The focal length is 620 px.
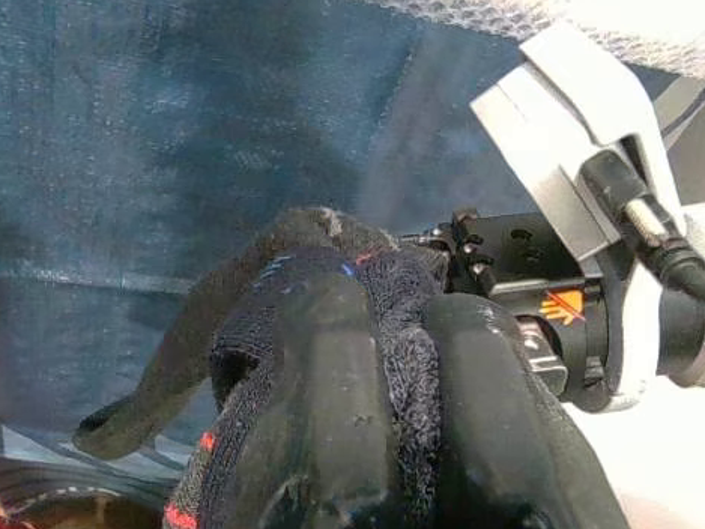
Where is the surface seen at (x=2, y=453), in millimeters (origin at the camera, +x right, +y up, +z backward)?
(-282, -152, -481)

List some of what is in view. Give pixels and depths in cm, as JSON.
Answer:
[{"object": "black sock", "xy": [412, 389], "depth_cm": 6.9}]

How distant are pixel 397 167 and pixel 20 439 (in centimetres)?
36.2

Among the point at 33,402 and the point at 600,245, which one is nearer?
the point at 600,245

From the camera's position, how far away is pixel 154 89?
0.268 meters

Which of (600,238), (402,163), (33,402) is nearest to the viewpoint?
(600,238)

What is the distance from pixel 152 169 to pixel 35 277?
10.3cm

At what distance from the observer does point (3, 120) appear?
264mm

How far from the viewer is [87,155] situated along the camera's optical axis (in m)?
0.287

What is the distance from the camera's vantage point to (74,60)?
0.250 metres

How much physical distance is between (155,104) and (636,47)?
0.823 feet

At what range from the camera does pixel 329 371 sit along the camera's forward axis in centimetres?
6.3

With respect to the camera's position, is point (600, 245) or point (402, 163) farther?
point (402, 163)

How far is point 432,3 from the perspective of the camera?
0.858ft

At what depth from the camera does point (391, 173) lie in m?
0.348

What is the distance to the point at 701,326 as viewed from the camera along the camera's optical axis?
174 mm

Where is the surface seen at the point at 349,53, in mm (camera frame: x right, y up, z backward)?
(-2, 97, -276)

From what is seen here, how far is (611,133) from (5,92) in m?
0.247
